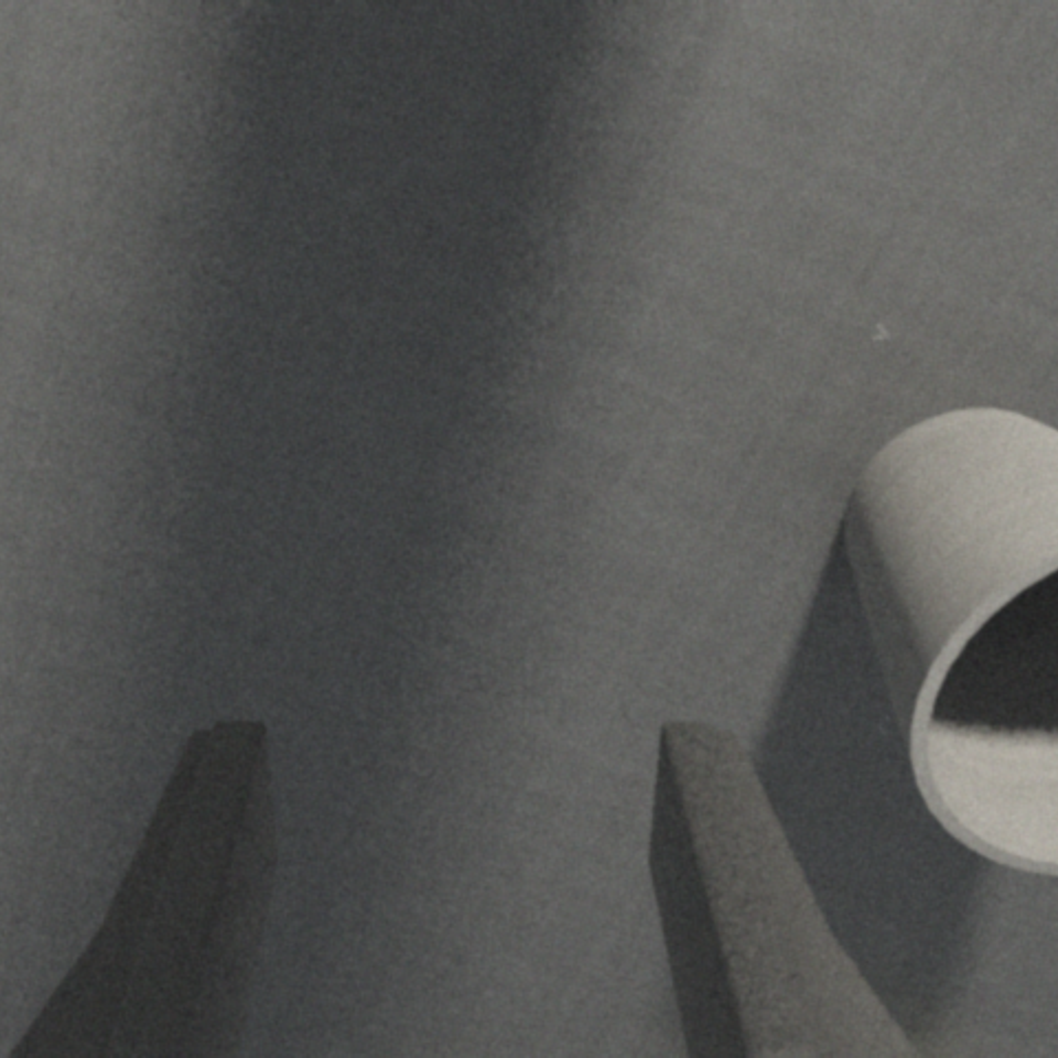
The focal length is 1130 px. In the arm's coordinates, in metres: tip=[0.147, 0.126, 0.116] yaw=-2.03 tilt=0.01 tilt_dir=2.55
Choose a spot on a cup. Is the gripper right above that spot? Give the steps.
Cup: at (1041, 660)
Spot straight below the gripper: (463, 343)
Offset right in the image ≈ 0.136 m
Offset up in the image ≈ -0.069 m
Image right, in the arm's axes = (cos(yaw), sin(yaw)) = (cos(-2.03), sin(-2.03)) = (-0.443, -0.896)
Image up, in the arm's axes = (-sin(yaw), cos(yaw)) = (0.896, -0.443)
Move = offset right × image right + offset up × image up = 0.136 × (-0.443, -0.896) + (-0.069) × (0.896, -0.443) = (-0.122, -0.091) m
Goal = tip + move = (0.147, 0.126) + (-0.122, -0.091) = (0.025, 0.035) m
Distance to move = √((-0.122)² + (-0.091)²) = 0.152 m
Lined up (within 0.02 m)? 0.152 ≥ 0.02, so no
